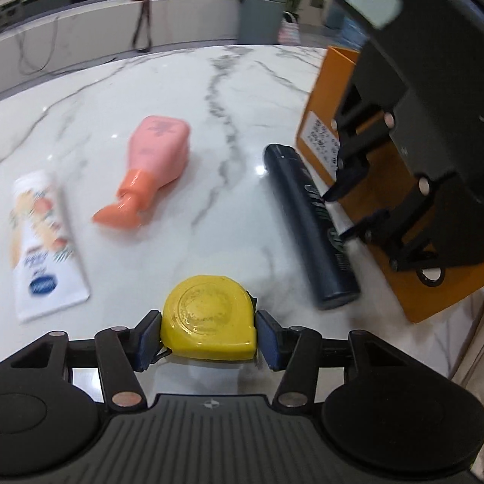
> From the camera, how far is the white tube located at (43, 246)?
6.9 inches
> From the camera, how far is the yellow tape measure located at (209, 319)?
5.3 inches
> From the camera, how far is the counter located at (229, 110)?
11.8 inches
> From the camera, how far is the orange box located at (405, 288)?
7.3 inches
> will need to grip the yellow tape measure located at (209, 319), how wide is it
1.8 inches
